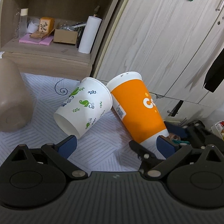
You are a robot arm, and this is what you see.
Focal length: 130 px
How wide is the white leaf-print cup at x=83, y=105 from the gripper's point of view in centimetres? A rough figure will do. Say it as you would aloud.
Six centimetres
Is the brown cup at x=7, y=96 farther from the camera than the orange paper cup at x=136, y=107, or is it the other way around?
The orange paper cup
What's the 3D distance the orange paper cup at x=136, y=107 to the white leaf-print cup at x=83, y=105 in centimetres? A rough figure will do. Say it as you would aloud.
Nine centimetres
